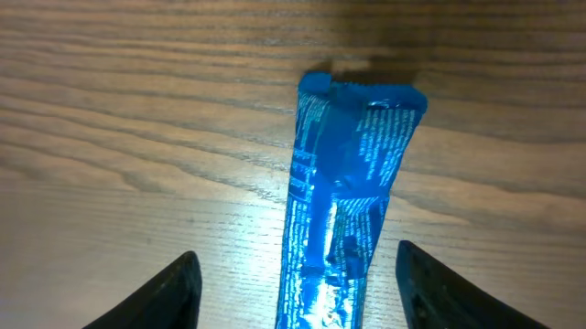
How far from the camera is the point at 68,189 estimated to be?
208mm

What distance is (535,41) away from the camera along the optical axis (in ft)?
0.437

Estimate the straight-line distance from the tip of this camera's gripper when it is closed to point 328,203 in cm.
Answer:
3.9

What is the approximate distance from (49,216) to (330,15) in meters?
0.238

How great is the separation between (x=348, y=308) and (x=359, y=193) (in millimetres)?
57

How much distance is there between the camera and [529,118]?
0.464ft

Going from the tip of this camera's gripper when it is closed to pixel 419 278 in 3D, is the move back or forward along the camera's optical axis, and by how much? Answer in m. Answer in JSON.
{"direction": "back", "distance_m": 0.018}

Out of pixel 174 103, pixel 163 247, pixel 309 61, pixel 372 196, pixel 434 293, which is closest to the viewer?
pixel 434 293

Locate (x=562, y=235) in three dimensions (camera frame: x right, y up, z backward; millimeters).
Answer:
(140, -37, -152)

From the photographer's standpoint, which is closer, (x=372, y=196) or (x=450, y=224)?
(x=372, y=196)

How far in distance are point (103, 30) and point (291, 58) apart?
11.4 cm

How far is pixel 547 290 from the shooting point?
0.160 meters

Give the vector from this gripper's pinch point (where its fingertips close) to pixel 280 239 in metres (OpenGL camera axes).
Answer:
(-0.006, -0.013, -0.090)

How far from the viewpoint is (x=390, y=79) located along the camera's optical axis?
14.9 centimetres

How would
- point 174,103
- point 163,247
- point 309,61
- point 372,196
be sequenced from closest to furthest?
point 372,196
point 309,61
point 174,103
point 163,247

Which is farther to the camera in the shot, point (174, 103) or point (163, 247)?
point (163, 247)

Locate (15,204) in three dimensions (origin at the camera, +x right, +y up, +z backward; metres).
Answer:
(-0.207, -0.031, -0.221)

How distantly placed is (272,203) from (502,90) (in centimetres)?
13.2

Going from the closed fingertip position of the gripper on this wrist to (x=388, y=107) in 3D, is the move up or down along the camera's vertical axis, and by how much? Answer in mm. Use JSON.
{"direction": "up", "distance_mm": 57}

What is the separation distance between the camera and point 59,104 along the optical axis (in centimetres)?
19.1

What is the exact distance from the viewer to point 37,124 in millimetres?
198

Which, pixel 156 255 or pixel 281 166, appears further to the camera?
pixel 156 255

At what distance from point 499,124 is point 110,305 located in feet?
0.946

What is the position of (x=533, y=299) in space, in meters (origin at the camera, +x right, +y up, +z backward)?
(0.135, -0.075, -0.163)

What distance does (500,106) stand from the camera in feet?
0.467

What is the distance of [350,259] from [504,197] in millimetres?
90

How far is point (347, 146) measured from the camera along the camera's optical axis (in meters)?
0.119
